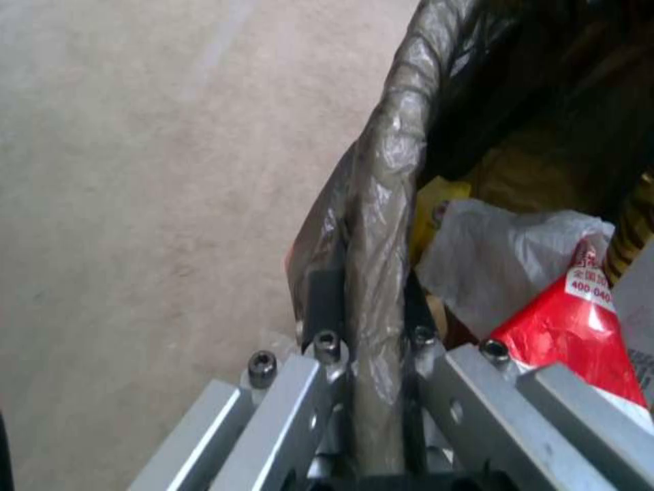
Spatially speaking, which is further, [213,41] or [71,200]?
[213,41]

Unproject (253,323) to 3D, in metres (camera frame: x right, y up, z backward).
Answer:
(-0.087, -0.069, -0.408)

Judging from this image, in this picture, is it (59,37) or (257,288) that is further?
(59,37)

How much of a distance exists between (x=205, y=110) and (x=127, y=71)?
0.504 ft

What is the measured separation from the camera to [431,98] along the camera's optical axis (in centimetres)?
13.3

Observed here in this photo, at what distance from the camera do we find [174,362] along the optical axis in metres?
0.369

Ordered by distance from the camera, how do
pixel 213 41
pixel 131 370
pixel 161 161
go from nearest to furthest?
pixel 131 370, pixel 161 161, pixel 213 41

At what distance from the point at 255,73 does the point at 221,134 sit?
0.152m

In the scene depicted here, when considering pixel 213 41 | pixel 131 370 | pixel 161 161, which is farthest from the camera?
pixel 213 41

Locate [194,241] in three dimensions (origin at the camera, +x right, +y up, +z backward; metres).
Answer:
(-0.175, 0.006, -0.446)

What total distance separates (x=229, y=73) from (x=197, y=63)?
62mm

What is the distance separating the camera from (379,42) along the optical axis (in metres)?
0.788

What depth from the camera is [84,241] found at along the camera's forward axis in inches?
16.46

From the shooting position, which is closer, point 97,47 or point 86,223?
point 86,223

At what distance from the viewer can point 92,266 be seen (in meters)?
0.404

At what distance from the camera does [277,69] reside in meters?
0.670

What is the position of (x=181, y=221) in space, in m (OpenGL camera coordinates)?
(-0.197, 0.027, -0.457)

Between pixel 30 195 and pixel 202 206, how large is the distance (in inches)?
8.50

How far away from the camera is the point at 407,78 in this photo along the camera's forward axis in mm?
130

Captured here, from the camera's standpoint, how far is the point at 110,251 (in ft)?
1.369

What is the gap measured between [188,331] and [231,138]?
267 millimetres

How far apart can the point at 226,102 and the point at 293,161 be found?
15.6 centimetres

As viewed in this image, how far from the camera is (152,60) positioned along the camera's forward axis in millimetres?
611
